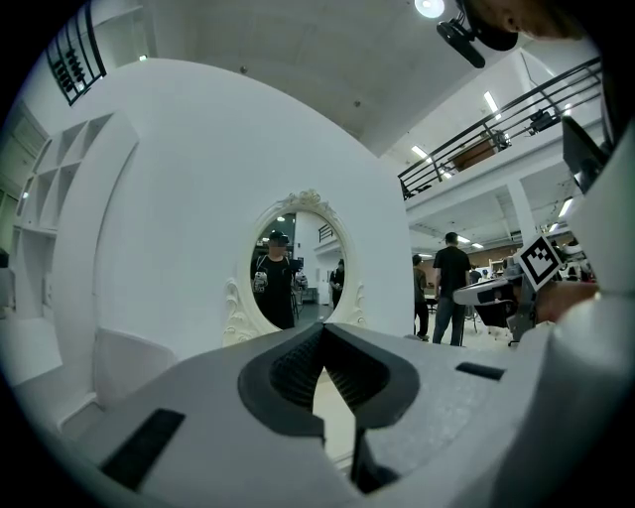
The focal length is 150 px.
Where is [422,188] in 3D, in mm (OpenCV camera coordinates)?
(2400, -1499, 2946)

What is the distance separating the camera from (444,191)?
2.19 metres

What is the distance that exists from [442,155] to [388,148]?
1.86 metres

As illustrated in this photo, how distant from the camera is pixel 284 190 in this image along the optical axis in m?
0.67

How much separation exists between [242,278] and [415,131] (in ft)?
19.11

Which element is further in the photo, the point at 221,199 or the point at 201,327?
the point at 221,199

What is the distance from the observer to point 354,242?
78.2 centimetres

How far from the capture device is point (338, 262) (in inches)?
29.66

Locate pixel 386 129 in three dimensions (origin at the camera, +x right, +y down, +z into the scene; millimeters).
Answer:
(1946, -3564, 3416)

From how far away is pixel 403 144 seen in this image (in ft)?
13.17

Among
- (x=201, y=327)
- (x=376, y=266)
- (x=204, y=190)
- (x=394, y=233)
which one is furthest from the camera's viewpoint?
(x=394, y=233)

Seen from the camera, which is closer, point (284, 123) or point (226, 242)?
point (226, 242)

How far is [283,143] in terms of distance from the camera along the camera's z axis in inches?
28.15

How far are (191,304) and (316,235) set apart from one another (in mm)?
616

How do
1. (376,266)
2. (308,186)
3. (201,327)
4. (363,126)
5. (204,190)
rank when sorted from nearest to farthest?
(201,327)
(204,190)
(308,186)
(376,266)
(363,126)

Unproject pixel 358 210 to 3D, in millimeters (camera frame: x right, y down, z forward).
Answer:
(229, -241, 842)

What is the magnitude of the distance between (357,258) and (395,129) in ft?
15.44

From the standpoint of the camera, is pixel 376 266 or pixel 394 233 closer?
pixel 376 266

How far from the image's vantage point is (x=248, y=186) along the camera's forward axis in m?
0.61

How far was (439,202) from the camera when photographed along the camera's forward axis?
7.775ft

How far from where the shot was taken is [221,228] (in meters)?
0.55

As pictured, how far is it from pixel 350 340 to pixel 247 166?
0.80 m

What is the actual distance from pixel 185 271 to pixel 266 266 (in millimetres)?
337
